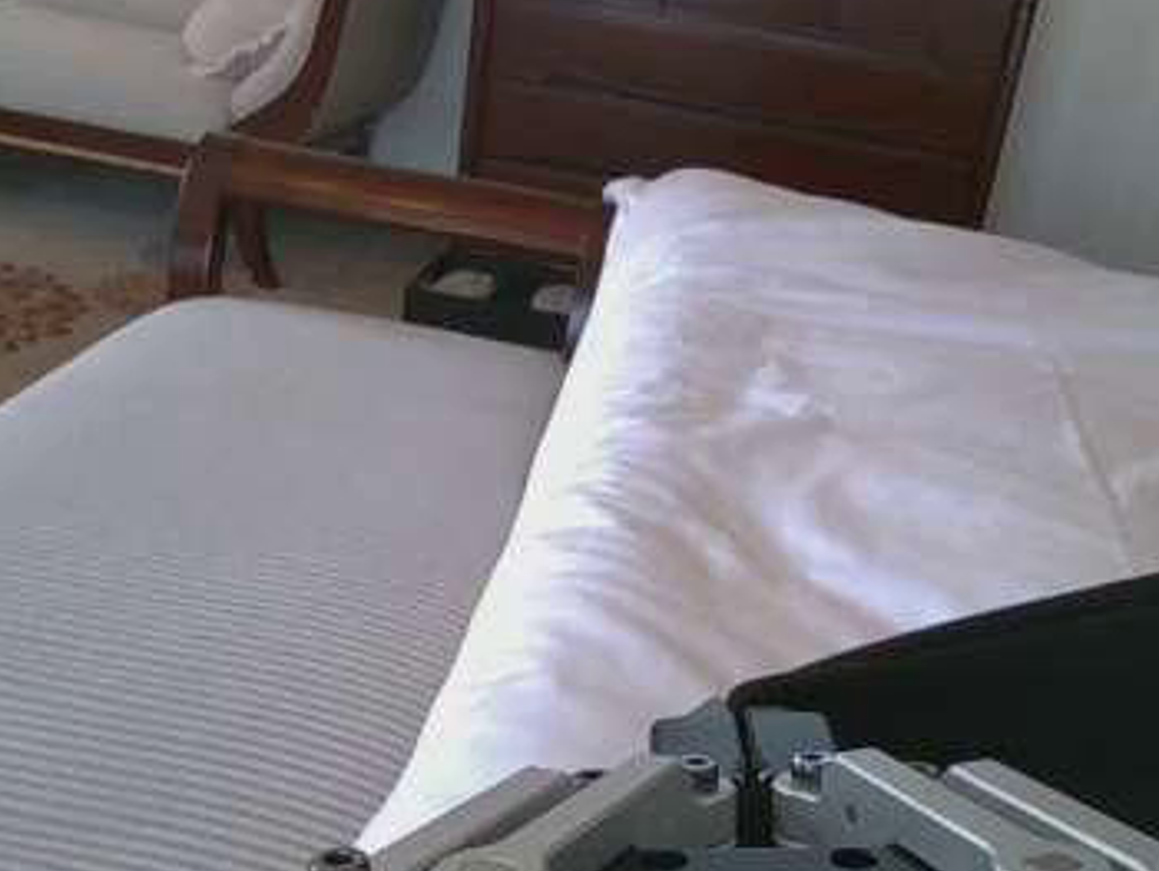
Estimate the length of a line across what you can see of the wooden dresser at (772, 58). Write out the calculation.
Real size ≈ 114.9 cm
Edges: (477, 24), (1013, 87)
Size in pixels = sqrt((1013 - 477)^2 + (87 - 24)^2) = 540 px
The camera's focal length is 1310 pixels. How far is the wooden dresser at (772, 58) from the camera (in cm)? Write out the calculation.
Distance = focal length * real size / size in pixels = 1310 * 114.9 / 540 = 278.7 cm
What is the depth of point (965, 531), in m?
0.70
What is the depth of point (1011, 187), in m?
3.30
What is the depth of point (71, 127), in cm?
268.4
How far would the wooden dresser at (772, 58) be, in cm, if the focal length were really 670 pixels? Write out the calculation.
Distance = focal length * real size / size in pixels = 670 * 114.9 / 540 = 142.6 cm
